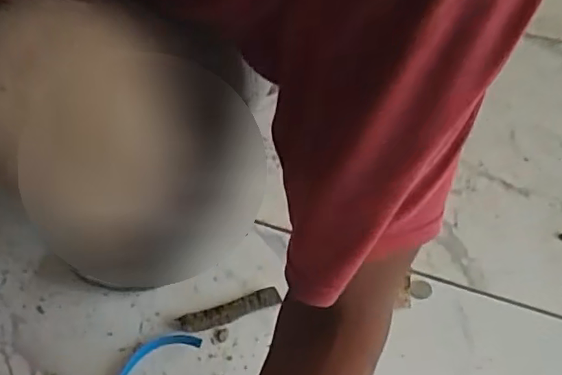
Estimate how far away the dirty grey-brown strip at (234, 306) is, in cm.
55.5
